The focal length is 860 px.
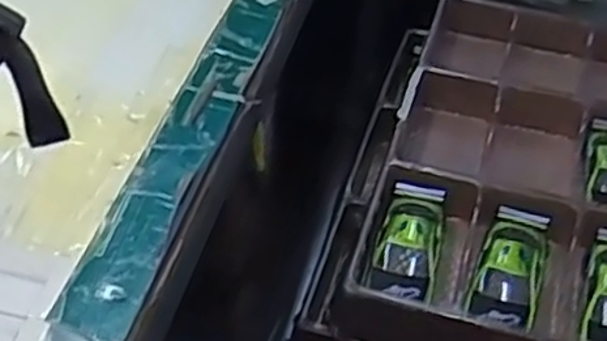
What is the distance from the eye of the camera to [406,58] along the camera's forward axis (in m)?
0.985

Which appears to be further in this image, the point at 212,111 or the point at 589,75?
the point at 589,75

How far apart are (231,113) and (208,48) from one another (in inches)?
2.69

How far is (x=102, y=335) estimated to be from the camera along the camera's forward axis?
381 mm

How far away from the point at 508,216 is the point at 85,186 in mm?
372

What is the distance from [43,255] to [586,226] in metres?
0.455

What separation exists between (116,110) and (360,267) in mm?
238

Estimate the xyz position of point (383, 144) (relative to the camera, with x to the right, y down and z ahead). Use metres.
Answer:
(0.081, -0.027, 0.881)

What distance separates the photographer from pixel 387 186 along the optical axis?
723mm

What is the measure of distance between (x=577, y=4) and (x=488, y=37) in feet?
1.080

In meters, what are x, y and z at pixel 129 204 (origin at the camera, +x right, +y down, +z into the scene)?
(-0.089, 0.018, 0.447)

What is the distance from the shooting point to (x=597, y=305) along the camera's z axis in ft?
2.123

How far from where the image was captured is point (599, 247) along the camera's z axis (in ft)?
2.225

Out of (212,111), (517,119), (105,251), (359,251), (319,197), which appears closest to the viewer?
(105,251)

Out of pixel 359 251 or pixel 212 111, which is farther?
pixel 359 251

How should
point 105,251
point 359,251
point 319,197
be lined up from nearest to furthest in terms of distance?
point 105,251 < point 359,251 < point 319,197

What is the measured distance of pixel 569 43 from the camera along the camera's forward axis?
914mm

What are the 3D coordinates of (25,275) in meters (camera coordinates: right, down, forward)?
(-0.129, 0.049, 0.404)

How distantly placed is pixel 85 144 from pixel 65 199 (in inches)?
1.84

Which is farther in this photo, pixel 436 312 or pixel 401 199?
pixel 401 199

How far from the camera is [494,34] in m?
0.939

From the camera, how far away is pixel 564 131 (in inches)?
32.55

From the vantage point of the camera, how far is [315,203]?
5.596 feet
